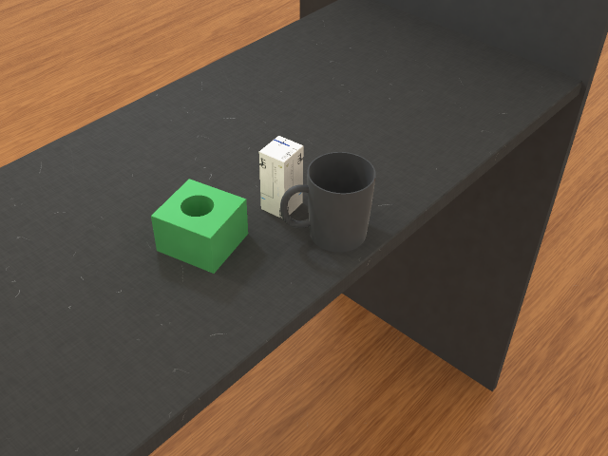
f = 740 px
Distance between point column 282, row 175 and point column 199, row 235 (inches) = 5.7 in
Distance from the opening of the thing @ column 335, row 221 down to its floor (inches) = 4.0 in
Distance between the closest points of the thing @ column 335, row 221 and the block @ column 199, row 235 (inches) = 1.8 in
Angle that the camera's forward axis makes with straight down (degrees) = 48 deg
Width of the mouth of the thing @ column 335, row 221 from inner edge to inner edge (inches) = 3.3 in
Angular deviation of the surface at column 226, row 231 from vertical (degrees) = 0 deg
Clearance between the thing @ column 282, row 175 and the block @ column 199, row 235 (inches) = 2.0 in
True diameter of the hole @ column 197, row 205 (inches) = 1.7 in
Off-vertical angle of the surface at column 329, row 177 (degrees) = 2 deg
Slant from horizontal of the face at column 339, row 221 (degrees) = 87 deg
